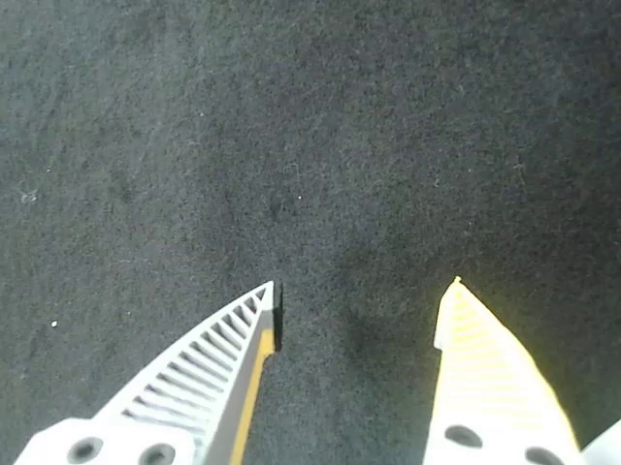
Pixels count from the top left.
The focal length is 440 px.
Question: From where this photo was taken, how far away is pixel (552, 97) in centimetres? Format: JSON
Answer: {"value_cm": 12.7}

Question: depth from camera for pixel (117, 114)
Report lengths in centimetres. Format: JSON
Answer: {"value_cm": 17.3}

Question: Which has the larger depth value, pixel (607, 104) or pixel (237, 95)? Format: JSON
Answer: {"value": "pixel (237, 95)"}

Question: Distance of pixel (172, 321) from the lens in centimetres? Format: JSON
Answer: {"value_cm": 15.3}

